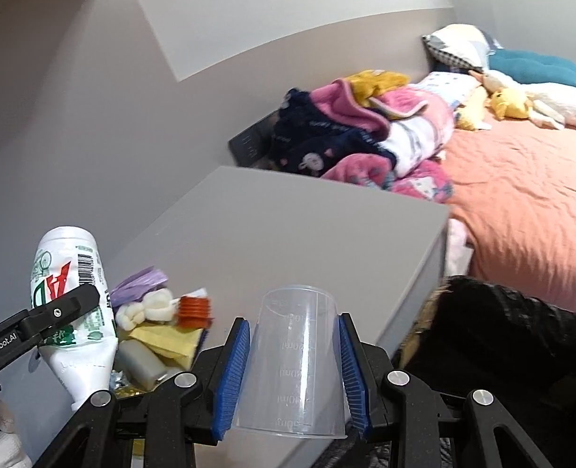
Need depth of the spot at pixel (193, 404) from the camera.
[a] 12.1 cm
[b] 6.7 cm
[c] 39.5 cm
[d] 21.9 cm
b
I'm trying to tell which is farther from the camera, the spot at pixel (464, 88) or the spot at pixel (96, 182).
[a] the spot at pixel (464, 88)
[b] the spot at pixel (96, 182)
a
In the actual world, the spot at pixel (96, 182) is how far from the spot at pixel (371, 36)?
[a] 52.6 cm
[b] 105.6 cm
b
How far is the spot at pixel (399, 423) from where the picture was taken?
[a] 5.7 cm
[b] 3.7 cm
a
How far away does the spot at pixel (194, 109) sit from the point where this was shot?
[a] 55.3 cm
[b] 174.8 cm
[c] 310.6 cm
[d] 98.3 cm
a
Looking at this photo, is the spot at pixel (405, 277) or the spot at pixel (371, 36) farther from where the picture was taken?
[a] the spot at pixel (371, 36)
[b] the spot at pixel (405, 277)
a
